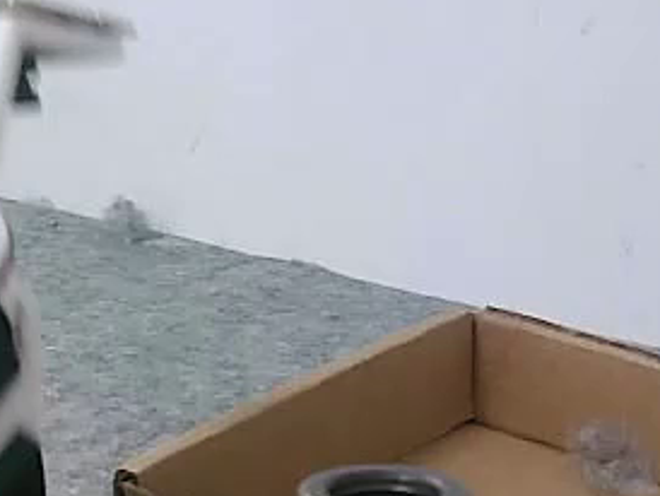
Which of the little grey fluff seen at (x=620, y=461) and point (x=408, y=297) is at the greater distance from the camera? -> Point (x=408, y=297) lies farther out.
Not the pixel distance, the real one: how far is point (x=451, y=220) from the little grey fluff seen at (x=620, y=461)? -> Around 7.0 inches, point to point.
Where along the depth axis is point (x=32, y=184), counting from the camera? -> Its depth is about 24.1 inches.
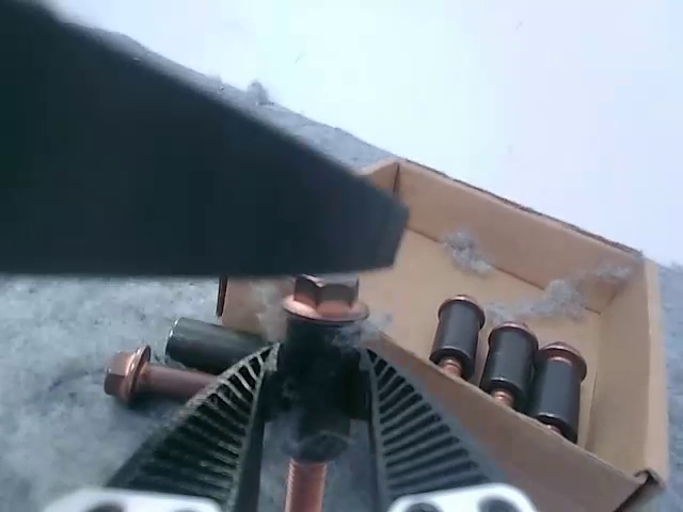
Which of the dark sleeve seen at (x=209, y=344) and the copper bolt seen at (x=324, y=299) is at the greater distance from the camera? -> The dark sleeve lies farther out.
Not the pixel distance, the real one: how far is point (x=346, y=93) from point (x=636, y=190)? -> Around 9.9 inches, point to point.
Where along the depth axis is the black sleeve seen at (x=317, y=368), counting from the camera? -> Its depth is about 4.3 inches.
